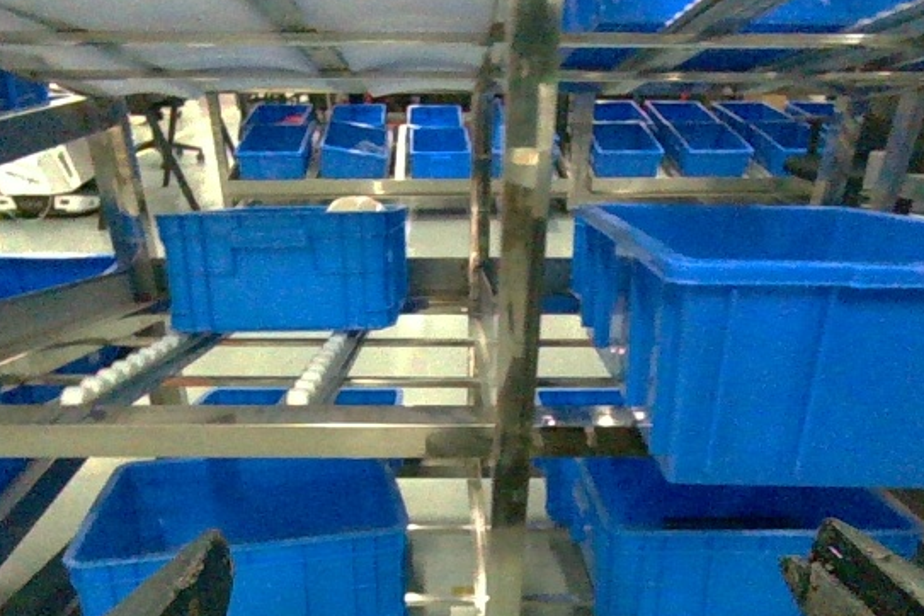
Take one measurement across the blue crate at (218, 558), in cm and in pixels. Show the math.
Physical size: about 41.7 cm
Opposite edges: (63, 558), (404, 558)
Size in the image = 404 - 63 = 341 px
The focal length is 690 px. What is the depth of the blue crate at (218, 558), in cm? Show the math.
Distance from the camera = focal length * physical size / size in the image = 690 * 41.7 / 341 = 84.4 cm
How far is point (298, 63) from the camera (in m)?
0.868
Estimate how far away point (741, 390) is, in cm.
48.9
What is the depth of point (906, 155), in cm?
118.3
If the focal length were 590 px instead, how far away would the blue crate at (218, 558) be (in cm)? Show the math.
Distance from the camera = focal length * physical size / size in the image = 590 * 41.7 / 341 = 72.1 cm
